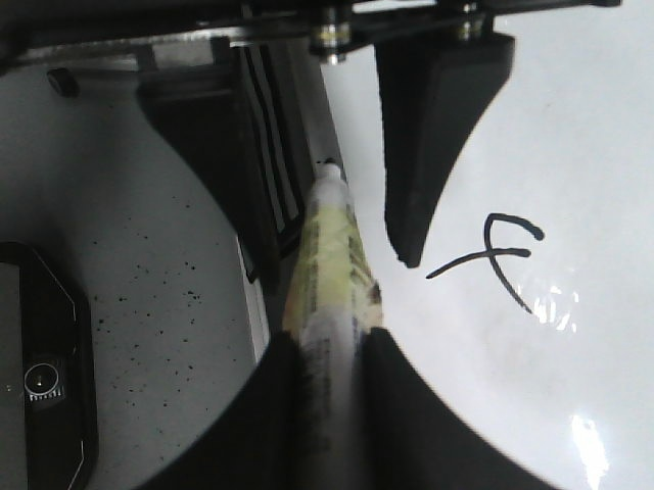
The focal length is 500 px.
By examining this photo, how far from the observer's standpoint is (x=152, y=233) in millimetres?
1095

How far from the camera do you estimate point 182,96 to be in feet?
0.346

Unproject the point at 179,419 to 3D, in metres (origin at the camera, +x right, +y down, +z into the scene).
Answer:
(-0.299, 0.365, 0.994)

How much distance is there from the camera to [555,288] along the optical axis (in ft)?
0.827

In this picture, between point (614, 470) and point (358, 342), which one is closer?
point (358, 342)

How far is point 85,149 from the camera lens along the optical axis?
3.617 ft

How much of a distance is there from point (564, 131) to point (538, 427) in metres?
0.150

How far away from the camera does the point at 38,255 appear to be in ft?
2.889

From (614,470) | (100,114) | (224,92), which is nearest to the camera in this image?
(224,92)

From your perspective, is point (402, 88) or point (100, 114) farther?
point (100, 114)

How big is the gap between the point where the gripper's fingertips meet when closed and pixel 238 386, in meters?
1.000

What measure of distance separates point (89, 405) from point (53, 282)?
0.753 ft

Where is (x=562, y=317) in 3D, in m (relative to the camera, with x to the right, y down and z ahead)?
(0.114, 0.041, 0.249)

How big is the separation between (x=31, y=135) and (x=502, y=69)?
3.880ft

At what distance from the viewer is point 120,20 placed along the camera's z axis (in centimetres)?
11.0

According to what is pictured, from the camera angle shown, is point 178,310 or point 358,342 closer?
point 358,342

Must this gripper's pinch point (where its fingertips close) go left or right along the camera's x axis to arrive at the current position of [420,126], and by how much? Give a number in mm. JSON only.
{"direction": "right", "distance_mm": 22}

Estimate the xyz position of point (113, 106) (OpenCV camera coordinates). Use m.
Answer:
(-0.496, -0.292, 1.152)

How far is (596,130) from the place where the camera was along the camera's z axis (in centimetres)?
25.2

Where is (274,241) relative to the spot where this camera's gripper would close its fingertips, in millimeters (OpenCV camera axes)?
(-17, -30, 24)

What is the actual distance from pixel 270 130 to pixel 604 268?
35.8cm

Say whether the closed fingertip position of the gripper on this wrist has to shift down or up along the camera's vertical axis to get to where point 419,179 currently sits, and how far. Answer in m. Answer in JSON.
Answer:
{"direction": "up", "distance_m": 0.047}

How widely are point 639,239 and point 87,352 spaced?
37.07 inches

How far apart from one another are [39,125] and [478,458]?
1235 mm

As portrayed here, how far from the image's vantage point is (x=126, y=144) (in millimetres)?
1136

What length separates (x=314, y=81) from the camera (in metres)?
0.338

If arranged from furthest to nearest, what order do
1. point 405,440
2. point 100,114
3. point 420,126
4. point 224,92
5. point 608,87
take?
point 100,114, point 608,87, point 420,126, point 224,92, point 405,440
